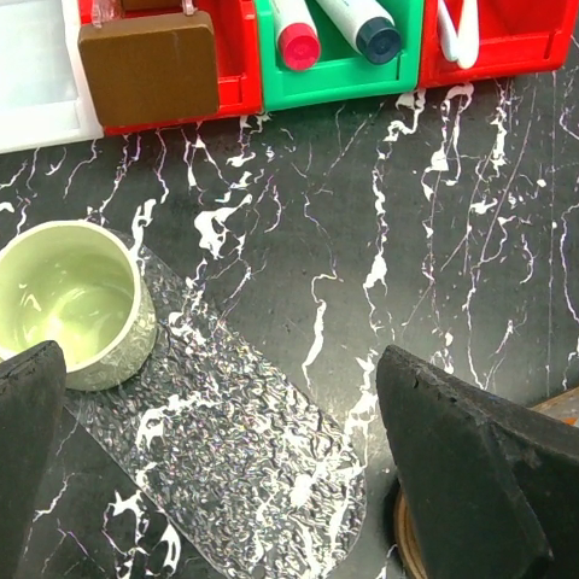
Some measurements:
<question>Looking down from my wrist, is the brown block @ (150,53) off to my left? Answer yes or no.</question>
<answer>yes</answer>
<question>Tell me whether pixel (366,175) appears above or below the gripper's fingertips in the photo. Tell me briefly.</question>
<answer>Pixel (366,175) appears above the gripper's fingertips in the photo.</answer>
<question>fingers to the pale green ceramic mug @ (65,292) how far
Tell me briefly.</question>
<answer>roughly 229 mm</answer>
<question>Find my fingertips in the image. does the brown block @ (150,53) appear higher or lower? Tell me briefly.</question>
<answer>The brown block @ (150,53) is higher in the image.</answer>
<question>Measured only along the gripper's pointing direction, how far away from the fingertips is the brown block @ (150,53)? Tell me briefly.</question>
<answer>217 mm.</answer>
